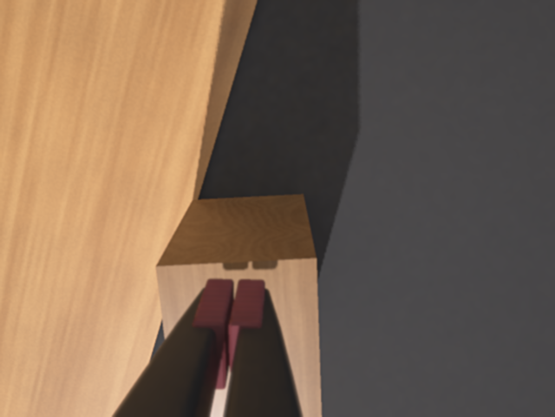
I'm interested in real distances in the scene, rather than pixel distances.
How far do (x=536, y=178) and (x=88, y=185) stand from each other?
14.7 centimetres

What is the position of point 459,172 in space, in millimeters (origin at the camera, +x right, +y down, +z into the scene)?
(60, -12, 170)

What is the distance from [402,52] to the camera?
159 mm

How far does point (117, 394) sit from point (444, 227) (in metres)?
0.13

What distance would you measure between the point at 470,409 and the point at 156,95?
6.34 inches

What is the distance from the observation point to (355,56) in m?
0.16

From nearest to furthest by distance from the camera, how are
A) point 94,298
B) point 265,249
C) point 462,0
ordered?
point 265,249
point 462,0
point 94,298

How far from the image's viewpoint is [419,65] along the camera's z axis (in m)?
0.16

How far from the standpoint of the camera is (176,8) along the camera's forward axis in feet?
0.50

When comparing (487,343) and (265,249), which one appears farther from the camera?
(487,343)

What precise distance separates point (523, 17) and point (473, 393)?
133mm

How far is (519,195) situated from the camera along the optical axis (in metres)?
0.17

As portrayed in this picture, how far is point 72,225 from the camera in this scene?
17.3 cm

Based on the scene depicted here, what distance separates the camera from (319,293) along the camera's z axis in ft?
0.60

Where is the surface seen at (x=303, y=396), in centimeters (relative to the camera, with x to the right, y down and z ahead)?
(0.7, 4.6, 12.8)

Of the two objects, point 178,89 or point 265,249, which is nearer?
point 265,249

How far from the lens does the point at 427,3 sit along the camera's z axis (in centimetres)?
15.5
